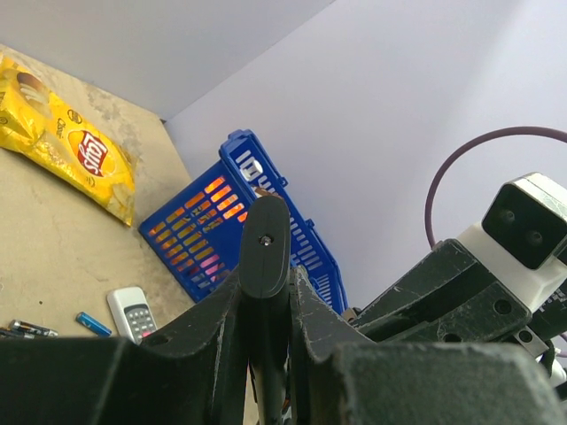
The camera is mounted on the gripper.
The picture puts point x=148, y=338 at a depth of 0.07 metres.
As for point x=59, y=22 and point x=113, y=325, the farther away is point x=59, y=22.
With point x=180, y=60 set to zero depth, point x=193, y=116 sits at 0.17 metres.
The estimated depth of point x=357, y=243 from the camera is 0.83 metres.
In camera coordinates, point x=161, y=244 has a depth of 0.57 metres.
